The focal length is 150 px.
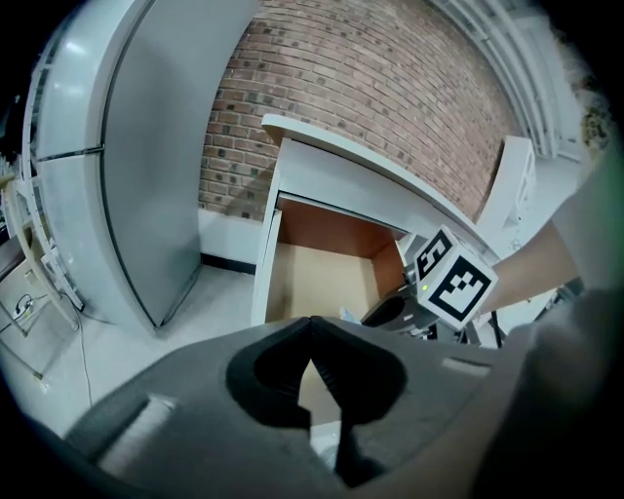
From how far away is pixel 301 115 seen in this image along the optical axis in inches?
21.81

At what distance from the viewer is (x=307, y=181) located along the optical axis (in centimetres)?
22.2

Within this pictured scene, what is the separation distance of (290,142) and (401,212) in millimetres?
244

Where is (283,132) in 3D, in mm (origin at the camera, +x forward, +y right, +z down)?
(150, -35, -139)

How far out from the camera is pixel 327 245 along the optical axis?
0.355 meters

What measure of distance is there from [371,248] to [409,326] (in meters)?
0.247

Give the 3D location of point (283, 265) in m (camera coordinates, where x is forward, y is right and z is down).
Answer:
(0.315, -0.062, 0.040)

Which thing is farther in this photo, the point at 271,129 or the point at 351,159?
the point at 351,159

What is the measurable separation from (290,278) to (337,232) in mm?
142

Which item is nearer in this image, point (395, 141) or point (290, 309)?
point (290, 309)

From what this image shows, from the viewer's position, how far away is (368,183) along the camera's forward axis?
0.751 feet

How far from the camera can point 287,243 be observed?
34.5 cm

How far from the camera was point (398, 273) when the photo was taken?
31.3 centimetres

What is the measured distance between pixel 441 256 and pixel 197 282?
1018mm

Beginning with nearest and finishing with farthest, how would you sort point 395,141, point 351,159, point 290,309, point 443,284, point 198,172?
point 443,284 < point 351,159 < point 290,309 < point 198,172 < point 395,141

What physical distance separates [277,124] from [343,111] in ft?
2.326

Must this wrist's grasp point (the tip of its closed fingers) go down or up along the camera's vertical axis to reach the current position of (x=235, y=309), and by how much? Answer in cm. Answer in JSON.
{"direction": "down", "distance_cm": 28.9}

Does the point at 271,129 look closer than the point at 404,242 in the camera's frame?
Yes

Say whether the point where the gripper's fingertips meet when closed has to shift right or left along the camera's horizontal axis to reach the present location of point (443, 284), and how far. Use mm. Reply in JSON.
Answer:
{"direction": "right", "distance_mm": 114}

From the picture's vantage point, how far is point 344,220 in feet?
0.925

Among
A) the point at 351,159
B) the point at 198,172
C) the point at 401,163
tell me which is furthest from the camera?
the point at 401,163

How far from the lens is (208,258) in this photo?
2.685 ft

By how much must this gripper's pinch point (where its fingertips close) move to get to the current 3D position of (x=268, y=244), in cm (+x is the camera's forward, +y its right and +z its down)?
(10.8, -7.4, -5.8)

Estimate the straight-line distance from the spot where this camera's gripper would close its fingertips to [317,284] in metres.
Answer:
0.210

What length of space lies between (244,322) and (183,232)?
549 mm

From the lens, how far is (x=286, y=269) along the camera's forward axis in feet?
1.023

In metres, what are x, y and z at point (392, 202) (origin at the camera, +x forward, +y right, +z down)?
(0.254, 0.153, -0.086)
